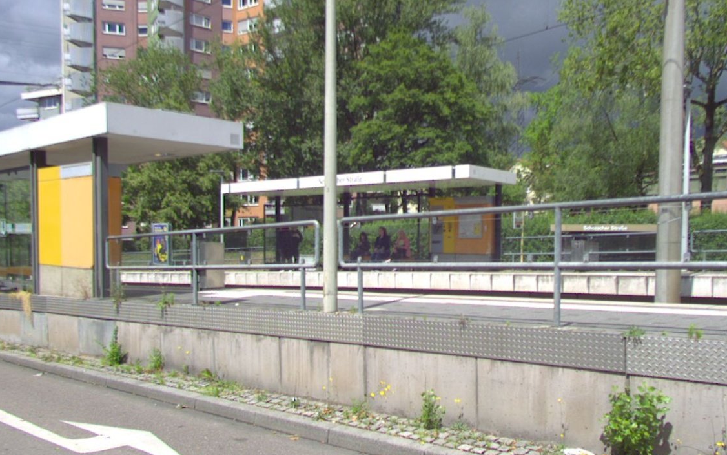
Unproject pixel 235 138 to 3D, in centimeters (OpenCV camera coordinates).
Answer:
(-206, -138, 1057)

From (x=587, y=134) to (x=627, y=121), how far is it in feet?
7.87

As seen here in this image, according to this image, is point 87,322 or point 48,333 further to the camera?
point 48,333

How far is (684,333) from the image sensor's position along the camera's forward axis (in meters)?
4.12

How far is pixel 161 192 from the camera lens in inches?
1701

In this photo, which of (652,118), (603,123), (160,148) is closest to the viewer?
(160,148)

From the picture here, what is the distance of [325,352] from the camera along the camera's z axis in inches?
243

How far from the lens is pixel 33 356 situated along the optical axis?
10.2m

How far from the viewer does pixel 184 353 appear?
7751 mm

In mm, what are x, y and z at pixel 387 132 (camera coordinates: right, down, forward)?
(1484, -5571, 39484)

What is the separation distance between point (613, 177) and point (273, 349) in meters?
33.8

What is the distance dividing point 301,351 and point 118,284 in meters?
4.77

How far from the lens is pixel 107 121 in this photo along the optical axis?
9.05m

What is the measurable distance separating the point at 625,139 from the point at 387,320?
3240 cm

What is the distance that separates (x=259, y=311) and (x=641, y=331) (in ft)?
12.8

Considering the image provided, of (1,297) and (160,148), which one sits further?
(1,297)

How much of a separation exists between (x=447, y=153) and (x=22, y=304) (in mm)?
30299

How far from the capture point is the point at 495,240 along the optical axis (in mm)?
17722

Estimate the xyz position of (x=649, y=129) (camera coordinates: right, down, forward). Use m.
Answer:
(15.33, -5.09, 34.50)

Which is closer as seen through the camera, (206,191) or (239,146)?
(239,146)

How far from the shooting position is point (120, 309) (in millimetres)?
8897

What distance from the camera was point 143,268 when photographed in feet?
28.3

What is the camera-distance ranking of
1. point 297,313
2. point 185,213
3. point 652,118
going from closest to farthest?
point 297,313
point 652,118
point 185,213
